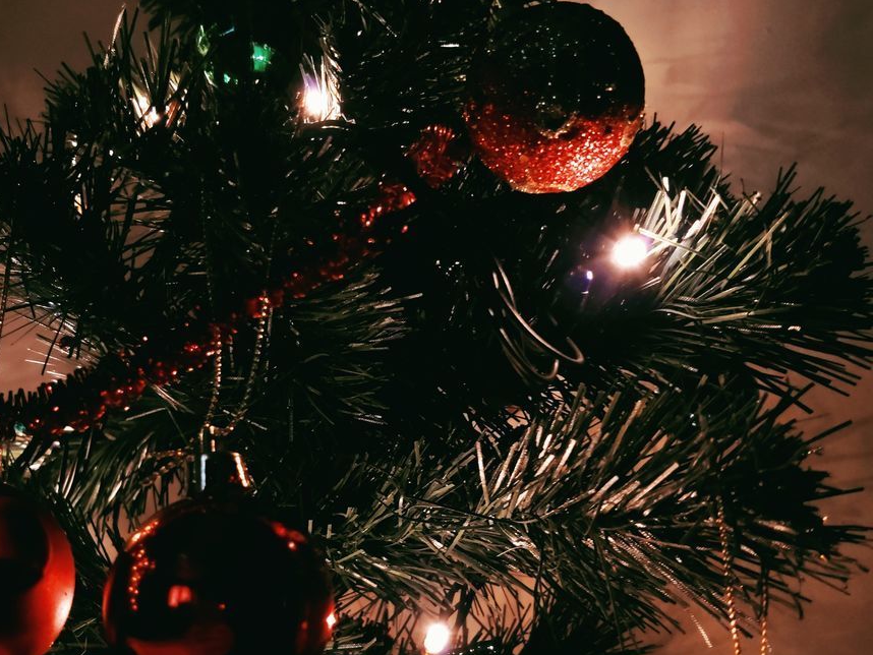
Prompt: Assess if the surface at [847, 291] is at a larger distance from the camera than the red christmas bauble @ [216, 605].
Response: Yes.

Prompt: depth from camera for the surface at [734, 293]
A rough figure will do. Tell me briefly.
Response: It's roughly 41 centimetres from the lens.

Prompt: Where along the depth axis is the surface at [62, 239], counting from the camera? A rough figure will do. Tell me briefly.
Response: Its depth is about 41 centimetres.

